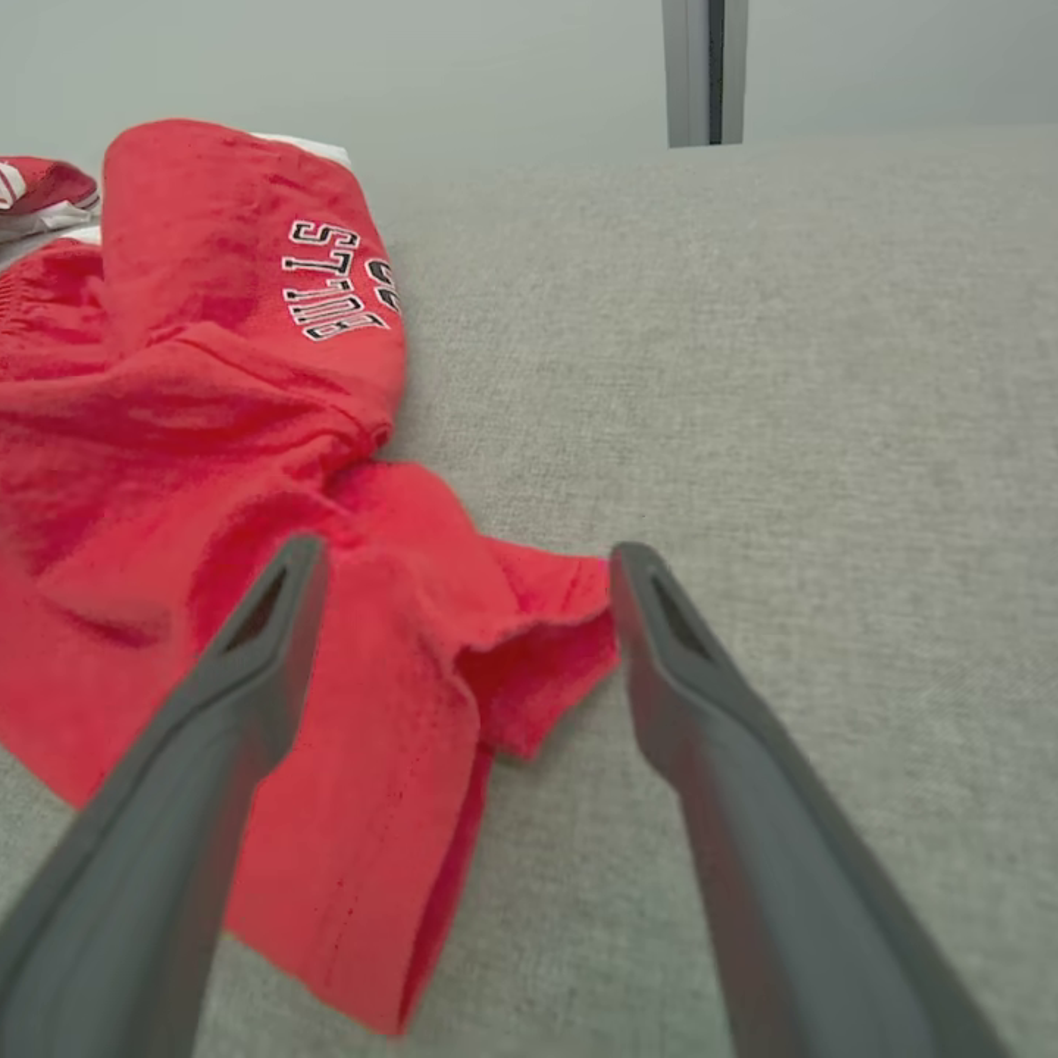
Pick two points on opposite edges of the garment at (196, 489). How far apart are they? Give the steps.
True size ~ 20.3 cm
Edges: (19, 758), (371, 224)
Apparent size = sqrt((371 - 19)**2 + (758 - 224)**2) = 640 px
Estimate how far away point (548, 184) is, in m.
0.35
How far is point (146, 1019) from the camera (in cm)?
5.4
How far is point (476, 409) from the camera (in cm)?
21.8
